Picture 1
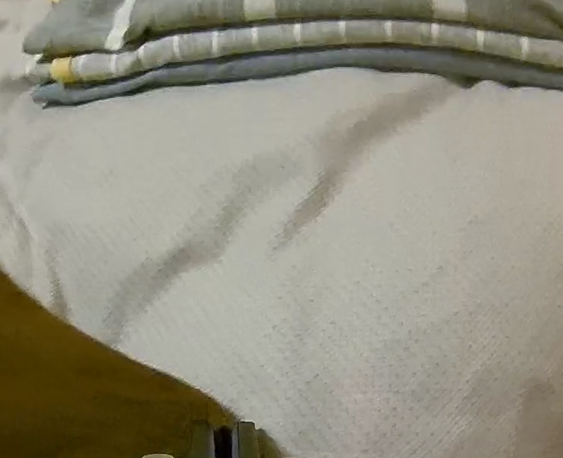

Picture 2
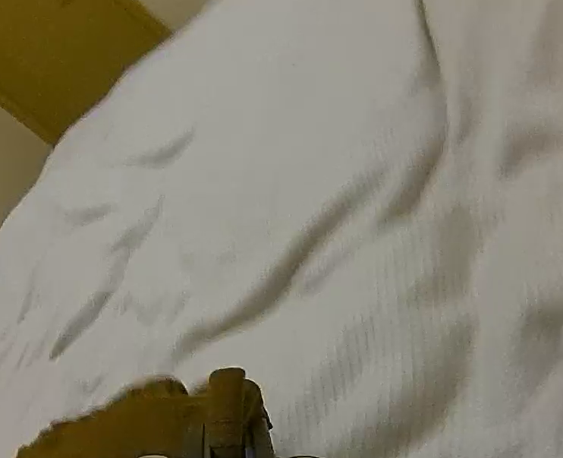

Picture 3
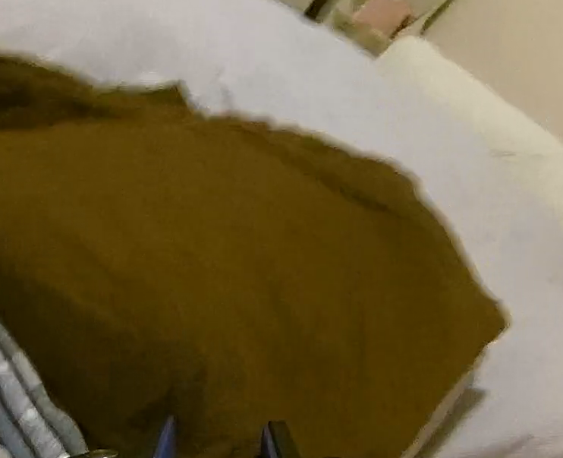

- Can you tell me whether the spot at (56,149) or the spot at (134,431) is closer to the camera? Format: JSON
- {"answer": "spot at (134,431)"}
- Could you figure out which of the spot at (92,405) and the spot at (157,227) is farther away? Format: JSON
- {"answer": "spot at (157,227)"}
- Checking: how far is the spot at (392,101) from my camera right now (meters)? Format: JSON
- {"answer_m": 0.755}
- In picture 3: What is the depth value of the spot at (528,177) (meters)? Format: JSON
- {"answer_m": 0.907}
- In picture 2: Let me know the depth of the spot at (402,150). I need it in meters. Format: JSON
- {"answer_m": 0.291}
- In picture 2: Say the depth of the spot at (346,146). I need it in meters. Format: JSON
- {"answer_m": 0.340}
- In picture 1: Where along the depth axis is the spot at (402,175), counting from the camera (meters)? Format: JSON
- {"answer_m": 0.209}
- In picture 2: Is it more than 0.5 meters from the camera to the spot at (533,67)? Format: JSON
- {"answer": false}
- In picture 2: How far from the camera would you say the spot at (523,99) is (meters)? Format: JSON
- {"answer_m": 0.226}
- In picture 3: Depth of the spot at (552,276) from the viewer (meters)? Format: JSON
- {"answer_m": 0.526}
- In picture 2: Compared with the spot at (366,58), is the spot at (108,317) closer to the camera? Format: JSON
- {"answer": false}
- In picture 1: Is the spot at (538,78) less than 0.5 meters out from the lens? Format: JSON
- {"answer": true}
